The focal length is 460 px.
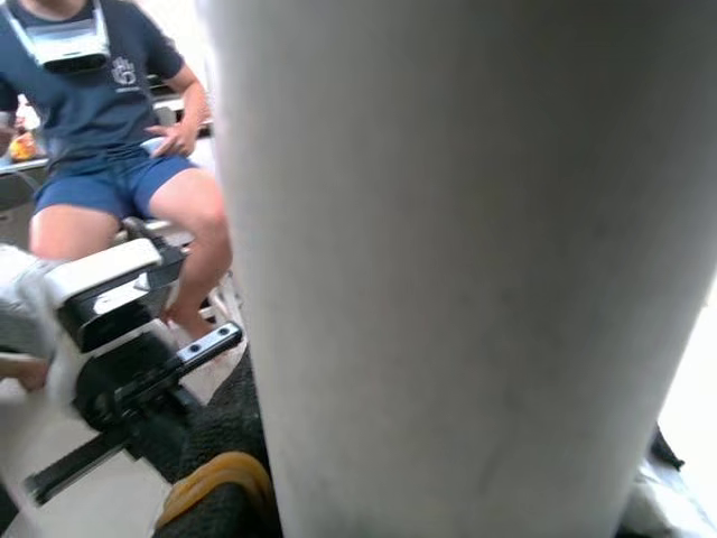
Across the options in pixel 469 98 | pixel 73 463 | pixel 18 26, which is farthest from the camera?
pixel 18 26

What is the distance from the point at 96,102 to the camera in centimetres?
96.5

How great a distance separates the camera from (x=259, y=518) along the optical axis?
0.062m

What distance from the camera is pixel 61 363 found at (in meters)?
0.219

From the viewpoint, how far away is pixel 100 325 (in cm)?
19.8

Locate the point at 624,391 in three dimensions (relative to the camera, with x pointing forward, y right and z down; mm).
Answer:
(55, 33, 16)

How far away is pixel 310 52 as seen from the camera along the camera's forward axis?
0.142ft

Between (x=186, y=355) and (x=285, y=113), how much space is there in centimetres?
22.3

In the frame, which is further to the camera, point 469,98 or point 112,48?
point 112,48

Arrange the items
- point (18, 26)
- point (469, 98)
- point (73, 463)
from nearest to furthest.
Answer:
point (469, 98) → point (73, 463) → point (18, 26)

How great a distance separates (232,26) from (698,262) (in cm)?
5.7

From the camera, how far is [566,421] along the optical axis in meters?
0.055

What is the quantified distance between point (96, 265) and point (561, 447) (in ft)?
0.671

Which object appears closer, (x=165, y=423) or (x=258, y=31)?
(x=258, y=31)

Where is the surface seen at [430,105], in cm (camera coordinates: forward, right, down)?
(4.3, 0.7, -1.5)

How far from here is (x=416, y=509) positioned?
61 millimetres

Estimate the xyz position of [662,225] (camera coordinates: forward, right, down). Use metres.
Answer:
(0.046, 0.032, -0.004)

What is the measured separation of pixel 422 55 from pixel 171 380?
231 mm

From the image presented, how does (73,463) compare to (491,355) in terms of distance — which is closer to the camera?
(491,355)

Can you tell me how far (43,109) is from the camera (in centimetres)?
95.7

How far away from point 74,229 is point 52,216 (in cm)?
5.5

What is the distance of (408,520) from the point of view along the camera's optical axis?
0.062m
